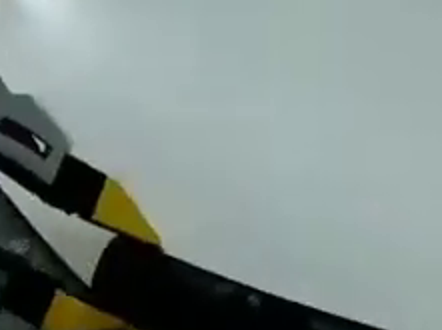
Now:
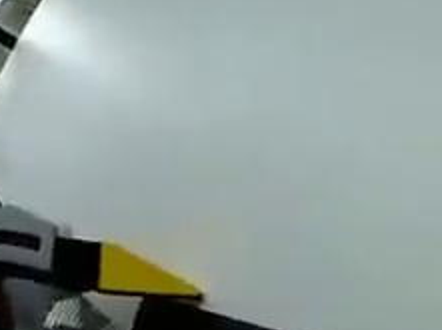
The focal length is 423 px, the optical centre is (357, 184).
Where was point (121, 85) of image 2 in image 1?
[103, 47]
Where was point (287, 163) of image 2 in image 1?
[251, 152]
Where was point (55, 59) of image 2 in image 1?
[39, 4]
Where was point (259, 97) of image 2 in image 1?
[236, 90]
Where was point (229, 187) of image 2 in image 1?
[192, 161]
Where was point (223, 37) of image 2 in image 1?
[213, 29]
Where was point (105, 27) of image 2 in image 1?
out of view
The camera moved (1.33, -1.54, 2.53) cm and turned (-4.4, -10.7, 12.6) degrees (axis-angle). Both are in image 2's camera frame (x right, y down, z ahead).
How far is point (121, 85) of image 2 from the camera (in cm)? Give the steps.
Match in image 1: (103, 47)
Lens distortion: too large to triangulate
Depth by eye: about 29.5 cm
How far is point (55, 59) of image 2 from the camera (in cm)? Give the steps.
Match in image 1: (39, 4)
Lens distortion: too large to triangulate
Depth by eye: about 41.7 cm
